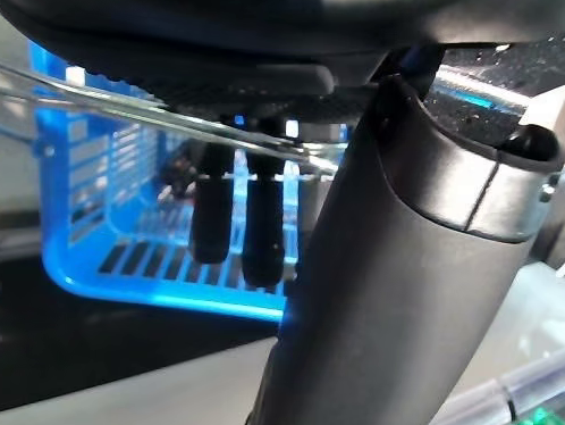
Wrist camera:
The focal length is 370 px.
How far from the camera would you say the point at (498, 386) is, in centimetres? roughly 38.9 centimetres
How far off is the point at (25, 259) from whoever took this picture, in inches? roughly 20.5 inches
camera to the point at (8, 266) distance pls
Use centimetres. roughly 51.8 centimetres
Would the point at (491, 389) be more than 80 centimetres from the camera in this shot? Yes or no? no
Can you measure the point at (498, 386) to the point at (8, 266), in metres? roughly 0.628 metres
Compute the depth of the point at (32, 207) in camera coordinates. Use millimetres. roughly 614 millimetres
